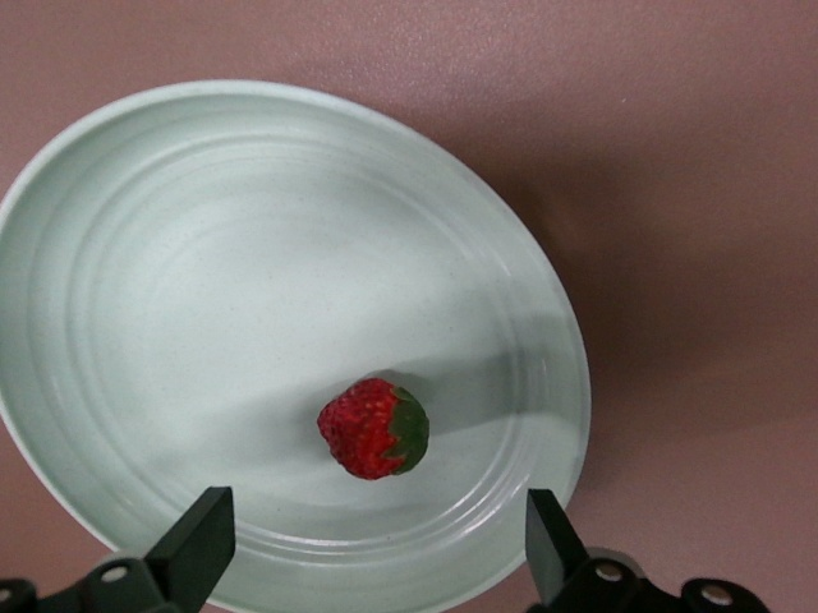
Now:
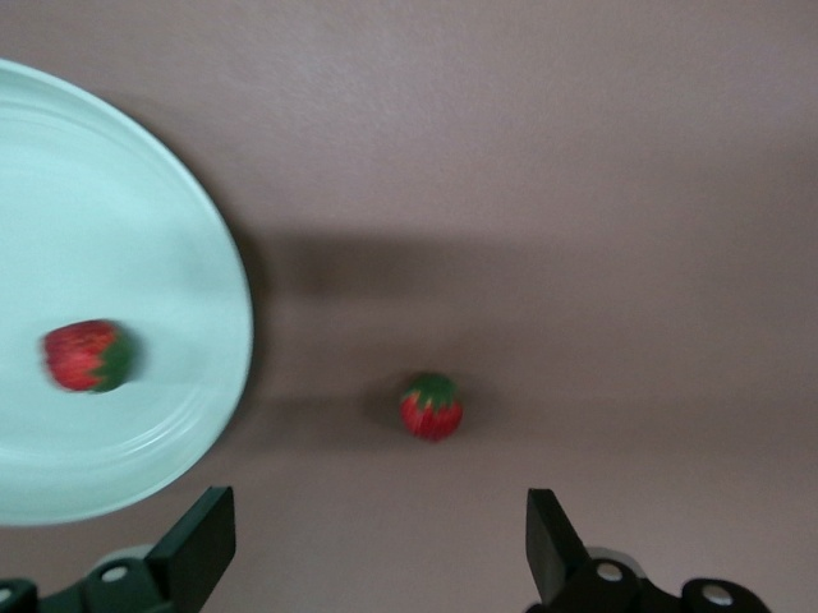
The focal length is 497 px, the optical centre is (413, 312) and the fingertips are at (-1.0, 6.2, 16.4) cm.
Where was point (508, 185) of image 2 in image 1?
out of view
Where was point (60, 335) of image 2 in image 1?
[336, 415]
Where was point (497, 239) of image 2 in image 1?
out of view
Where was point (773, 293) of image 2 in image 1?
out of view
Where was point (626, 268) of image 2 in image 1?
out of view
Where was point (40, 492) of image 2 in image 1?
[384, 584]
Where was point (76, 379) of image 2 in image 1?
[374, 465]
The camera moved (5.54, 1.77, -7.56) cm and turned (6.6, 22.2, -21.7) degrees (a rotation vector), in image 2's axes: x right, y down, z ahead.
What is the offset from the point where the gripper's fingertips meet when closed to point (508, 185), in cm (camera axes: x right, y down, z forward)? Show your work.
In image 1: out of view, so can't triangulate
Estimated depth ≈ 23.7 cm
Right of the camera = (x − centre x) × depth / focal length = (508 − 413) × 23.7 / 497 = 4.5 cm
Down from the camera = (y − centre y) × depth / focal length = (185 − 312) × 23.7 / 497 = -6.1 cm
From the fingertips = (right, down, depth) − fingertips = (4.5, -6.1, 23.7) − (-1.0, 6.2, 16.4) = (5.5, -12.3, 7.3) cm
Between the fingers? no
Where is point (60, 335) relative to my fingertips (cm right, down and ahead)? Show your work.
In image 1: (336, 415)
Lens distortion: small
Without the rotation = (336, 415) rotated by (-6.6, -22.2, 21.7) degrees = (58, 414)
Shift in y = 414 − 335 = 79 px
Pixels from centre = 414 − 312 = 102 px
Depth = (focal length × move down − pixels from centre × move ahead) / shift = (497 × 1.77 − 102 × (-7.56)) / 79 = (879.69 − (-771.12)) / 79 = 1650.81 / 79 = 20.9 cm
Right of the camera ≈ -15.0 cm
Down from the camera ≈ 1.0 cm
From the fingertips = (right, down, depth) − fingertips = (-15.0, 1.0, 20.9) − (-1.0, 6.2, 16.4) = (-14.0, -5.2, 4.5) cm
Between the fingers? no
